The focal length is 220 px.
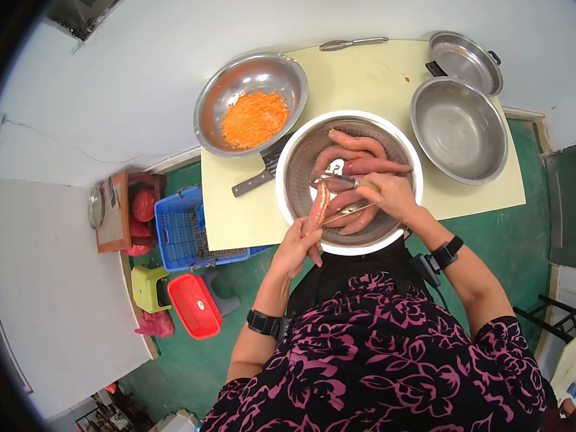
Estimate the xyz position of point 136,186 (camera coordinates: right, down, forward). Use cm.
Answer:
(-106.6, -20.5, 127.5)

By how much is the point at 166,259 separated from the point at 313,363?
1.187 metres

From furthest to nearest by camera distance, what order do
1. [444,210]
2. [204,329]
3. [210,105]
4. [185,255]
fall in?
1. [185,255]
2. [204,329]
3. [210,105]
4. [444,210]

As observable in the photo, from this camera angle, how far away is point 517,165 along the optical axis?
0.381 m

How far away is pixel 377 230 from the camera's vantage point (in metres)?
0.454

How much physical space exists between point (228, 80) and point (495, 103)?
33.19 inches

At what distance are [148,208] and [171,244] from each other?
41.8 cm

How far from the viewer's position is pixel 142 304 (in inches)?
52.47

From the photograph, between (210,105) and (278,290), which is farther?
(210,105)

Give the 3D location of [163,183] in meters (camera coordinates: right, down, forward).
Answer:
(-0.952, -0.244, 1.488)

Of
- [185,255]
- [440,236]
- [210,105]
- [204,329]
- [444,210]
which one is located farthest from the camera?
[185,255]

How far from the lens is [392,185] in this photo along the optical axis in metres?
0.344

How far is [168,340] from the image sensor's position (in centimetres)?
152.2

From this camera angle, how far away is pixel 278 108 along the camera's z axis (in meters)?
0.565

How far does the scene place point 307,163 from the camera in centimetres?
51.6

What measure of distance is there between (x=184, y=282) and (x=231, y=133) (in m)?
1.004

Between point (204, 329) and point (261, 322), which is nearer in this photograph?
point (261, 322)

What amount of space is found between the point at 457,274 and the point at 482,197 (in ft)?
1.121

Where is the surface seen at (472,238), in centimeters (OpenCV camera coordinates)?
(108.2, 13.5, 97.5)

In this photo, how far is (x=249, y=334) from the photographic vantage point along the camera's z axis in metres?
0.334

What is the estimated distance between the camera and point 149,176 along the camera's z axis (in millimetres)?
1418

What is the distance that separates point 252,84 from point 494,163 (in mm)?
698

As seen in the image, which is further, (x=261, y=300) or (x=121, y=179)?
(x=121, y=179)
